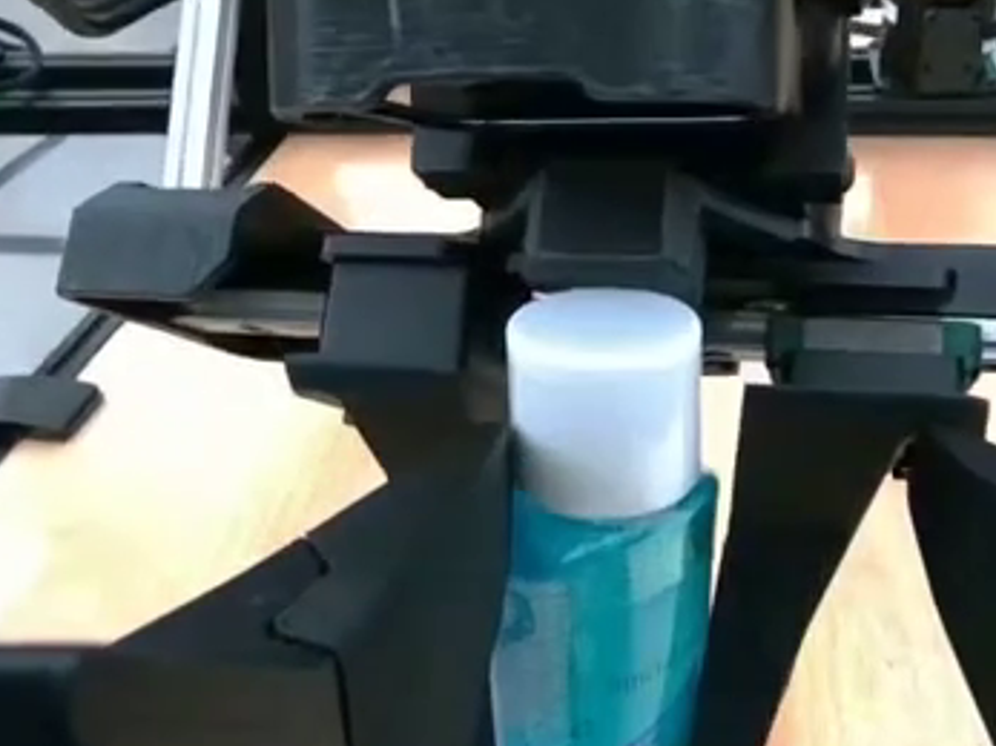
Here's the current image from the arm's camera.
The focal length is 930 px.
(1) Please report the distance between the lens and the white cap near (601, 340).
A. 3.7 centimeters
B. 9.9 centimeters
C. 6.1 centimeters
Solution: B
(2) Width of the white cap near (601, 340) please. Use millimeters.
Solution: 21 millimeters
